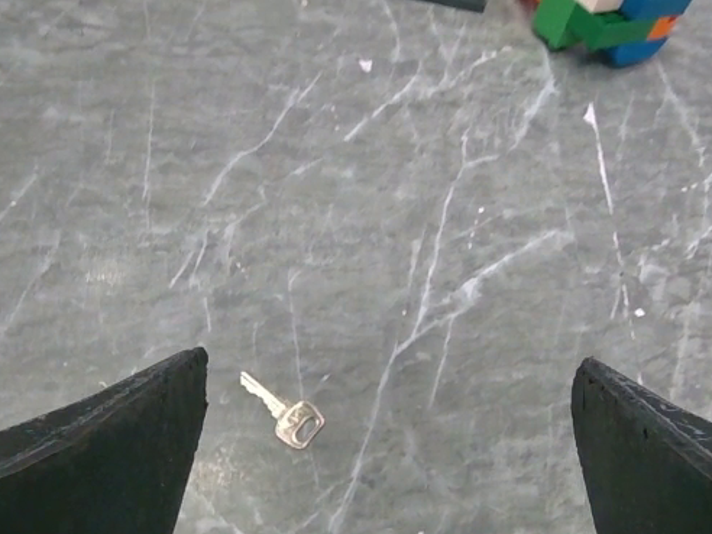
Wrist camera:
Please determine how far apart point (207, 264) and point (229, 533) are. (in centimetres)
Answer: 14.9 cm
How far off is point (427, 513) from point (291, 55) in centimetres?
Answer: 31.6 cm
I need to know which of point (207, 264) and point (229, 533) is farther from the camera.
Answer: point (207, 264)
